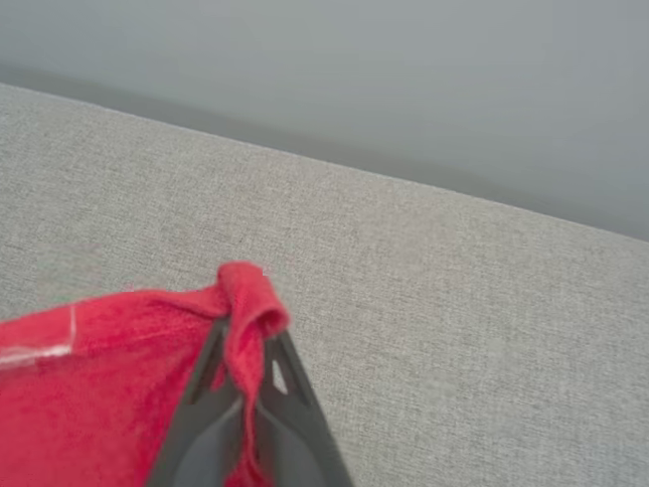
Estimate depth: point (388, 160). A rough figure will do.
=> 21 inches
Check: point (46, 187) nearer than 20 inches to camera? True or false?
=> True
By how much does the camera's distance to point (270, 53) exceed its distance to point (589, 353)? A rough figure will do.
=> 7 inches
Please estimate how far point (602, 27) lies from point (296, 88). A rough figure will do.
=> 9 inches
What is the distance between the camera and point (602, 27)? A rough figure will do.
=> 15 inches
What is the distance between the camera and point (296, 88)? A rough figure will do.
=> 19 inches
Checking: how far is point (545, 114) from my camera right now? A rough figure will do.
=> 18 inches
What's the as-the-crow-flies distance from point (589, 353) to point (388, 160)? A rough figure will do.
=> 12 inches
